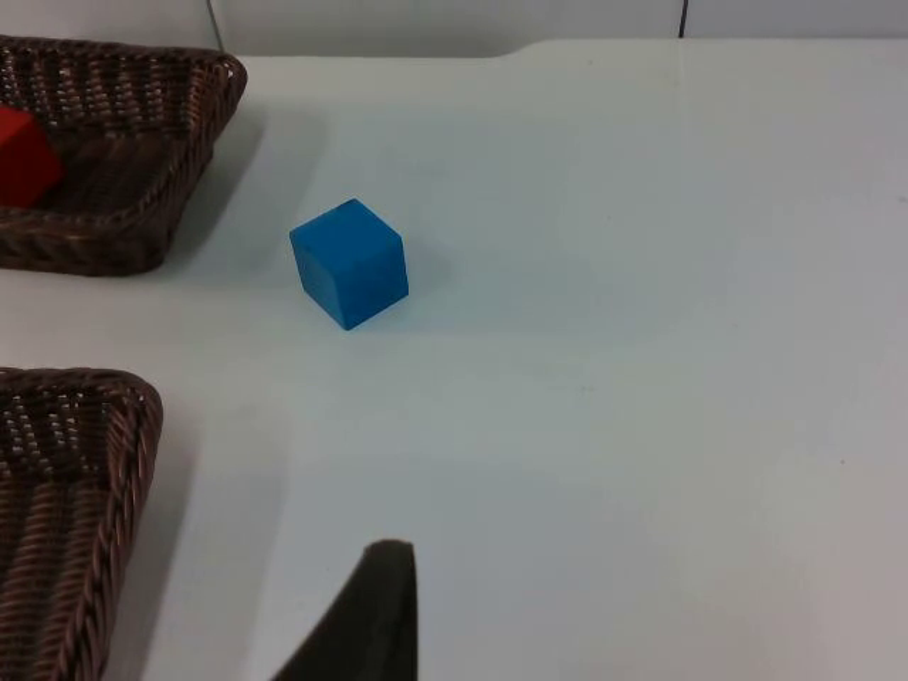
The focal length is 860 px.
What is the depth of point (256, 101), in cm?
69.6
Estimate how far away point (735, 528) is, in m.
0.43
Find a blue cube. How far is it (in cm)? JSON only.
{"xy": [348, 254], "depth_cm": 50.0}
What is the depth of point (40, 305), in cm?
55.6
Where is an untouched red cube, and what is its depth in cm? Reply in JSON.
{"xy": [30, 163], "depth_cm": 58.0}
